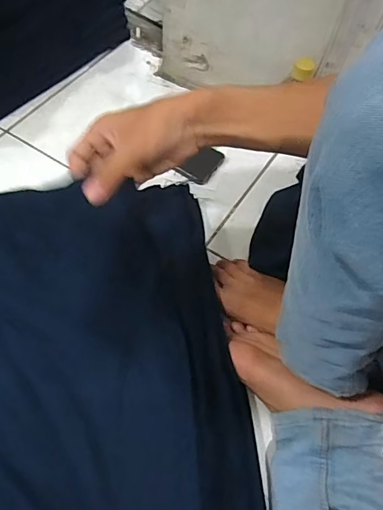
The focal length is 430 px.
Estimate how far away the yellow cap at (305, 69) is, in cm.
63.2
